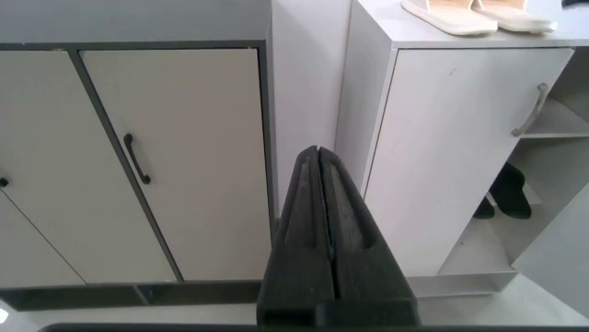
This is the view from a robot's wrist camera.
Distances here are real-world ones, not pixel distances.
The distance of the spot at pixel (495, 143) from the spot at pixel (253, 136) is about 356 mm.
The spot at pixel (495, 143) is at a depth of 440 mm.
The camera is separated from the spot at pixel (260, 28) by 373 mm.
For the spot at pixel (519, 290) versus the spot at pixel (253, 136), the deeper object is the spot at pixel (519, 290).
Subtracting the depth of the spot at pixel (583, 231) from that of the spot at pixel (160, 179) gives -86 mm.
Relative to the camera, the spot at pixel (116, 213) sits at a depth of 522 mm.
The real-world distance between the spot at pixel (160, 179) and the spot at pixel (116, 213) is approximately 126 mm.
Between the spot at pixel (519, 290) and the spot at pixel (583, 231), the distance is 327 mm.
